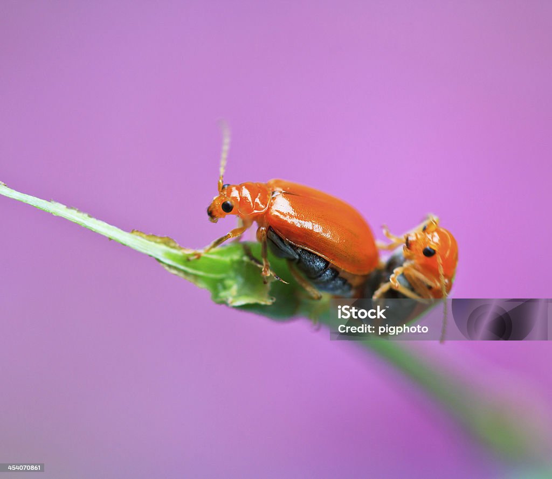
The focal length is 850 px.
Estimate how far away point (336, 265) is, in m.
0.035
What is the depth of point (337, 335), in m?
0.034
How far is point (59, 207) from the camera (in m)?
0.029
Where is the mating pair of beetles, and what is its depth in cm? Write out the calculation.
Position in the image: (333, 242)
Edges: (214, 200), (450, 282)
Span in pixels = sqrt((450 - 214)**2 + (282 - 200)**2) = 250 px
Actual span ~ 1.1 cm
Distance from the camera = focal length * actual span / span in pixels = 850 * 1.1 / 250 = 3.7 cm
